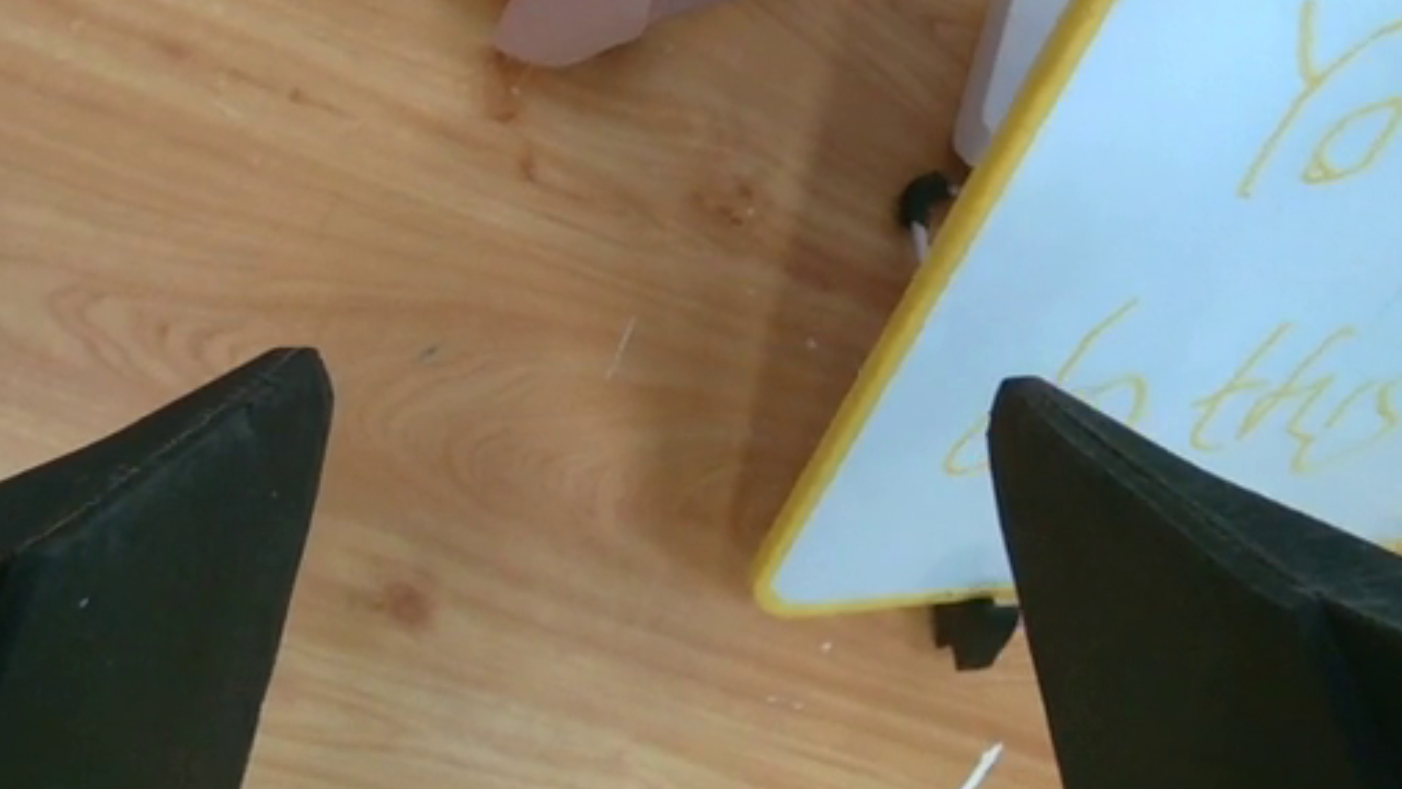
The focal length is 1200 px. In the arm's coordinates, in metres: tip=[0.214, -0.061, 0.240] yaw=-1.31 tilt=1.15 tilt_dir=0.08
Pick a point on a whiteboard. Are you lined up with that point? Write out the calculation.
Whiteboard: pixel (1381, 213)
Where the gripper would land, going straight down: (383, 474)
Offset right in the image ≈ 0.218 m
Offset up in the image ≈ 0.065 m
Image right, in the arm's axes = (cos(yaw), sin(yaw)) = (cos(-1.31), sin(-1.31)) = (0.258, -0.966)
Image up, in the arm's axes = (-sin(yaw), cos(yaw)) = (0.966, 0.258)
Move = offset right × image right + offset up × image up = 0.218 × (0.258, -0.966) + 0.065 × (0.966, 0.258) = (0.119, -0.194) m
New position = tip + move = (0.214, -0.061) + (0.119, -0.194) = (0.333, -0.255) m
Length of the move = √(0.119² + (-0.194)²) = 0.228 m
Lined up (within 0.02 m)? 0.228 ≥ 0.02, so no
